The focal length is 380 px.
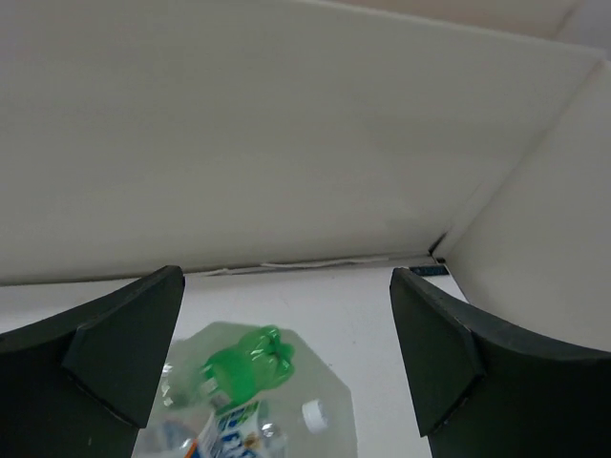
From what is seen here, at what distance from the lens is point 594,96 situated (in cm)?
64.2

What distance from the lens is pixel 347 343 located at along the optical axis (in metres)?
0.740

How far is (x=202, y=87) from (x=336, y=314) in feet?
1.670

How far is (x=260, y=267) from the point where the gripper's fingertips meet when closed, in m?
0.678

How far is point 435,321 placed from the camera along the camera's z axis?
10.0cm

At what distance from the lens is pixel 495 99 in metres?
0.623

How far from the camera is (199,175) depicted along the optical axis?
1.912 feet

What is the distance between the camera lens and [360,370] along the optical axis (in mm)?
706

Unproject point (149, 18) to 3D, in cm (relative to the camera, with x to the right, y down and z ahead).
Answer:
(-15.9, -22.9, 39.7)

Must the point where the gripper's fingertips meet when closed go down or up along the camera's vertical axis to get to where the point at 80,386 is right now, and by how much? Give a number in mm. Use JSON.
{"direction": "down", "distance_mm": 18}

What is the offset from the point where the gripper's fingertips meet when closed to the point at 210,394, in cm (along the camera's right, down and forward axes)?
(-8.0, 14.1, 21.3)

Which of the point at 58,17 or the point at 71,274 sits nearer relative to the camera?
the point at 58,17

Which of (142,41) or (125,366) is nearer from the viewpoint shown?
(125,366)

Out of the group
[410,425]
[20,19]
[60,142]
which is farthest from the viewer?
[410,425]

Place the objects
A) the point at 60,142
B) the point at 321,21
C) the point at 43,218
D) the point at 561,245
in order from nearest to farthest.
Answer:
1. the point at 321,21
2. the point at 60,142
3. the point at 43,218
4. the point at 561,245

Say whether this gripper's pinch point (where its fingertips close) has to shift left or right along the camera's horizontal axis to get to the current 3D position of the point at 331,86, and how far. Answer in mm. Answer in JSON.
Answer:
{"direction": "right", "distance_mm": 52}

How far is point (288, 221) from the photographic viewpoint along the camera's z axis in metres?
0.737

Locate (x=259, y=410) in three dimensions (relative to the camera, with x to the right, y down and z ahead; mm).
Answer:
(-40, 184, 385)

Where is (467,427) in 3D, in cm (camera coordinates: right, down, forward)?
(3.7, 4.3, 8.2)

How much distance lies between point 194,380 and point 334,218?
47.0 centimetres

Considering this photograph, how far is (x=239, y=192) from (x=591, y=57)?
2.040 feet

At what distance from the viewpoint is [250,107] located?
51.3 centimetres

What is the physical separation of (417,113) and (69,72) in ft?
1.598

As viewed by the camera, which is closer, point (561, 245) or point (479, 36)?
point (479, 36)

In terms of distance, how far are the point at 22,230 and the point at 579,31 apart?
0.956 metres

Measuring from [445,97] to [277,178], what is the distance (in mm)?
299

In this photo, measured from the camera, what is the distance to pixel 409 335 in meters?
0.125
